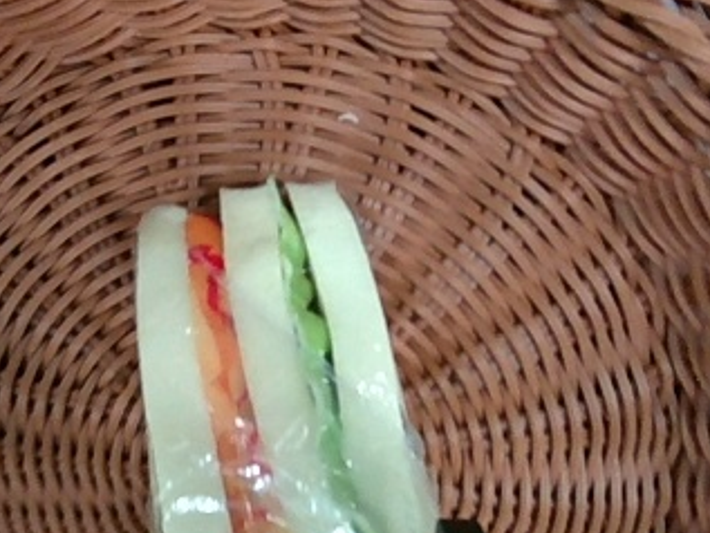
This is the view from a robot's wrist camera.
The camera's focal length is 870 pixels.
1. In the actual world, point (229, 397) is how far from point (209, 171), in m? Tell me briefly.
Roughly 0.059 m.
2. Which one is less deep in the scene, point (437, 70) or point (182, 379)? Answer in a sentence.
It's point (182, 379).
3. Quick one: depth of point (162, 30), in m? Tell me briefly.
Estimated at 0.200 m.
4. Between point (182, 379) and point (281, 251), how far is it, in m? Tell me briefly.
Somewhere around 0.033 m.
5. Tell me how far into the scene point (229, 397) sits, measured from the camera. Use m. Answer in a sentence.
Point (229, 397) sits about 0.173 m away.
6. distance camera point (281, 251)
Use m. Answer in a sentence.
I'd say 0.179 m.
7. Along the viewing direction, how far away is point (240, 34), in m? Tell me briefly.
0.203 m.
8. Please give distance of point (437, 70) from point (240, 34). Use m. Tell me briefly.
Around 0.048 m, point to point.
